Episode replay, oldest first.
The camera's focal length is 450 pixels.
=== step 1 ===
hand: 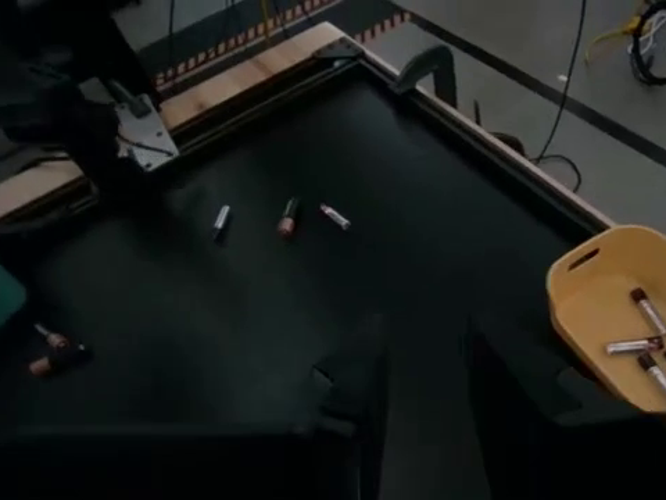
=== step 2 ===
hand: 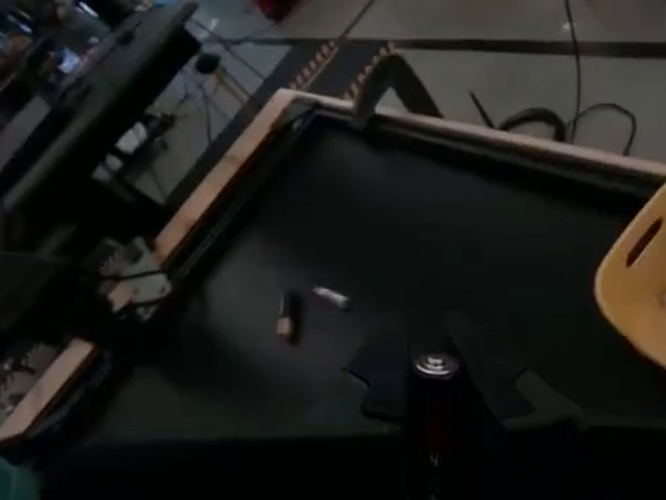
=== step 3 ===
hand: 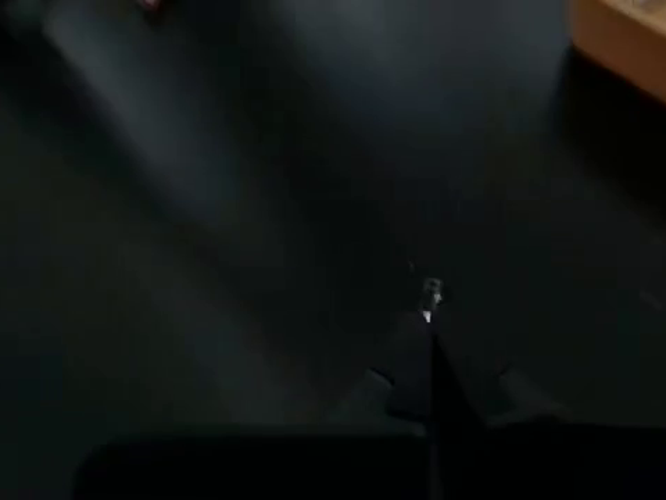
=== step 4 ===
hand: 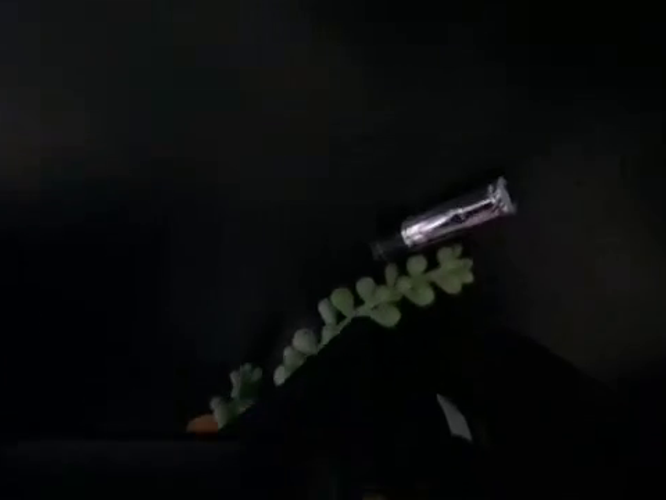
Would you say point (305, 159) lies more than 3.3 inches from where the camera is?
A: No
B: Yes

B

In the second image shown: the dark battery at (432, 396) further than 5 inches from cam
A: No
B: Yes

A

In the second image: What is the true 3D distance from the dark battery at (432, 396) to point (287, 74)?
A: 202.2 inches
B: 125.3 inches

B

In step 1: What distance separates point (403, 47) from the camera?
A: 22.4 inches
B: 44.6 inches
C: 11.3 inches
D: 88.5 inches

D

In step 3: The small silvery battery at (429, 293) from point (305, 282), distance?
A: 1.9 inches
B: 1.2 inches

A

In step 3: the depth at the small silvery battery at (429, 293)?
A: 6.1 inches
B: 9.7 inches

A

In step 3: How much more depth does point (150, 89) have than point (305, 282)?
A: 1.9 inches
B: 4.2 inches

B

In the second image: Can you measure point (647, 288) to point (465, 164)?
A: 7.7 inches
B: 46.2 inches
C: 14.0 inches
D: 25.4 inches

A

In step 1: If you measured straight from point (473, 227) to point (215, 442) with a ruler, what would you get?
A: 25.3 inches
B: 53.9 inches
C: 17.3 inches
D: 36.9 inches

C

